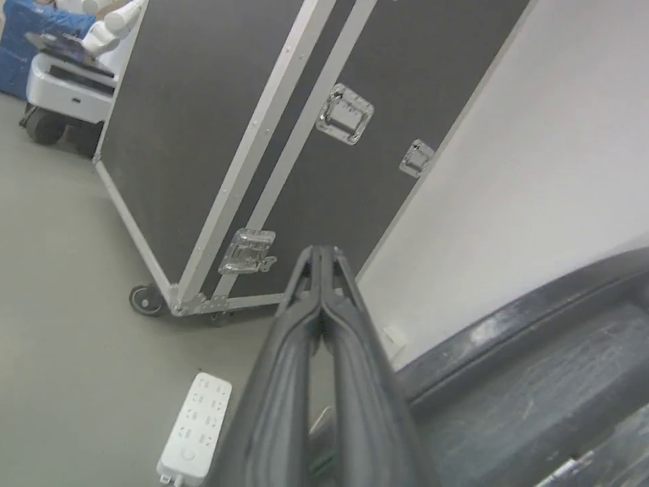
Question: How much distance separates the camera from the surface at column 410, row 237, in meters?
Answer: About 1.23m.

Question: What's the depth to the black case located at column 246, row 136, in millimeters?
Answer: The camera is 698mm from the black case located at column 246, row 136.

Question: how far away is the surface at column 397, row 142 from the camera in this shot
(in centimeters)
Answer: Close to 97cm.

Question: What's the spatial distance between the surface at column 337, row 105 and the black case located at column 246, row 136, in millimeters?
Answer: Looks like 224mm.

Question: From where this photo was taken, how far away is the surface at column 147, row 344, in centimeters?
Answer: Around 88cm.

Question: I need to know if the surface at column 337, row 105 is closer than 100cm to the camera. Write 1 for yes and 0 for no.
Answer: 1

